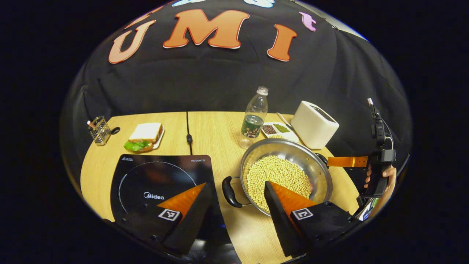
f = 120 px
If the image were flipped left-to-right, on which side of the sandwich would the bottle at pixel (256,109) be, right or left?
left
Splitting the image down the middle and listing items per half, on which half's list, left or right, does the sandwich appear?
left
